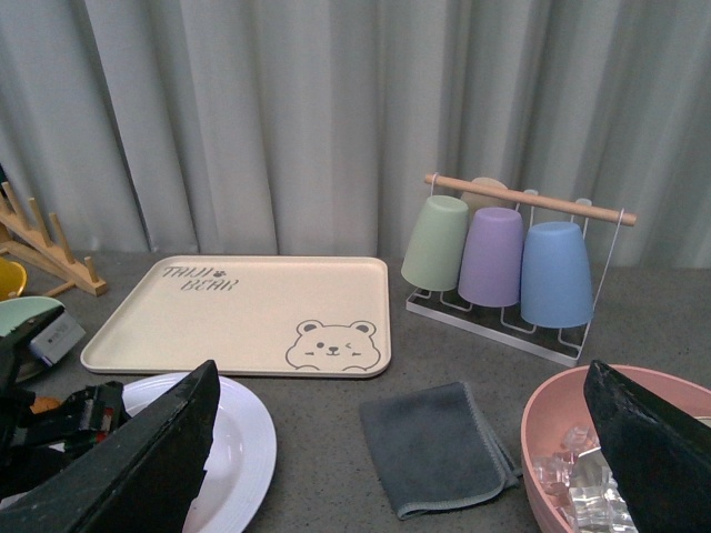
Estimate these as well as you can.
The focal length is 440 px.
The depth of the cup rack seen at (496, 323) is 599 millimeters.
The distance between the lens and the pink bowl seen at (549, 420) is 387 millimeters.
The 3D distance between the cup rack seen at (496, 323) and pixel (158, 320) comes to 471 millimeters.
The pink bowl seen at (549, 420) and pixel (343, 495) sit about 194 millimeters from each other.
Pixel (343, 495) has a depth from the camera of 394 millimeters.
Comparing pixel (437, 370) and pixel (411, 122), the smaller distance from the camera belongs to pixel (437, 370).
